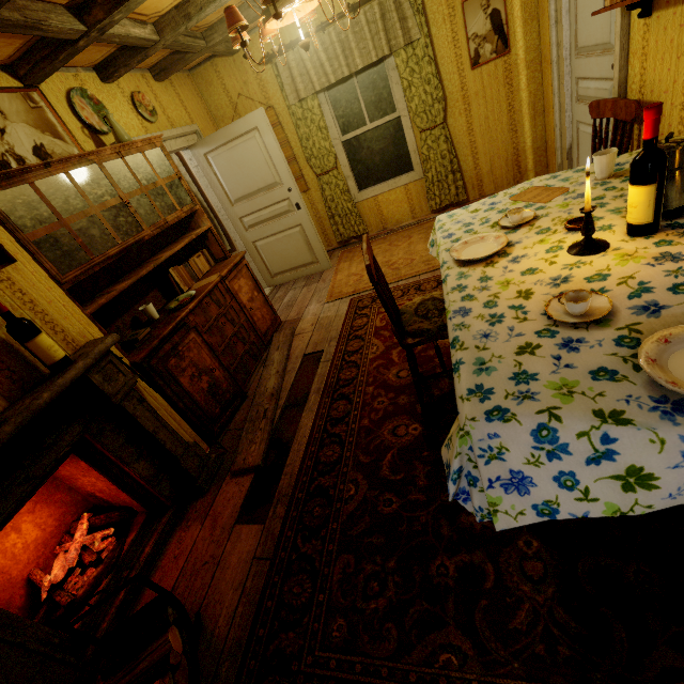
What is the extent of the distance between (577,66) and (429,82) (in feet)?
5.13

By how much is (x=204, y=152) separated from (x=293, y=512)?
14.3 ft

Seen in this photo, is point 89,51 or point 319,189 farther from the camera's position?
point 319,189

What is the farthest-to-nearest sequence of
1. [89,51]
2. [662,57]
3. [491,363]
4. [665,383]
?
[89,51]
[662,57]
[491,363]
[665,383]

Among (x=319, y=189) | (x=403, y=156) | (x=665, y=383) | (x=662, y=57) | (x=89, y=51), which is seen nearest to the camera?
(x=665, y=383)

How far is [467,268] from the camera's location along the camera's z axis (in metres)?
1.76

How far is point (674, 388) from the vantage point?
841mm

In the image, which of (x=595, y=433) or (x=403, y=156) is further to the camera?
(x=403, y=156)

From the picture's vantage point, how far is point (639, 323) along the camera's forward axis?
1.08m

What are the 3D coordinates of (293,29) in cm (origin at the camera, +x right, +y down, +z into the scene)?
(-58, -376, 411)

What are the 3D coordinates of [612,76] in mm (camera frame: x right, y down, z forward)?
(2097, -2055, 2646)

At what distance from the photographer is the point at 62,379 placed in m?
1.75

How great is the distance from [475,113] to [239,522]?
5110 mm

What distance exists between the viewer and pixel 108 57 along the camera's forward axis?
3131 mm

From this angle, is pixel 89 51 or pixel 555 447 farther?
pixel 89 51

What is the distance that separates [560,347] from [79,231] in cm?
284

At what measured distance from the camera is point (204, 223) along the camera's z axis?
3590mm

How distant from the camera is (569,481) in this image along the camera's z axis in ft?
3.18

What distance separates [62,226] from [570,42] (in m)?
4.58

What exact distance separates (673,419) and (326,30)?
5011 millimetres

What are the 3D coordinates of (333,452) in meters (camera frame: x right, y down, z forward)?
(-0.05, 0.74, 2.28)

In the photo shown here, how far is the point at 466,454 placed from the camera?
42.7 inches

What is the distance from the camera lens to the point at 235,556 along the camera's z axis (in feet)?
6.45
